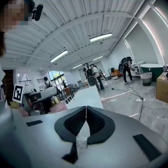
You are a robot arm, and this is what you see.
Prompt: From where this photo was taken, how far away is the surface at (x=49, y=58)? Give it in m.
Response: I'd estimate 2.506 meters.

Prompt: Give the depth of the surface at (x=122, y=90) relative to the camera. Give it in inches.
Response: I'd estimate 64.1 inches.

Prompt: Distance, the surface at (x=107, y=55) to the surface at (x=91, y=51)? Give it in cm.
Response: Estimated: 208.7 centimeters.

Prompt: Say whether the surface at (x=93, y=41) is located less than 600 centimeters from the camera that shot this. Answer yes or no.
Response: yes

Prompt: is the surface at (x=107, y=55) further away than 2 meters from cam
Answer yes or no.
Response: yes

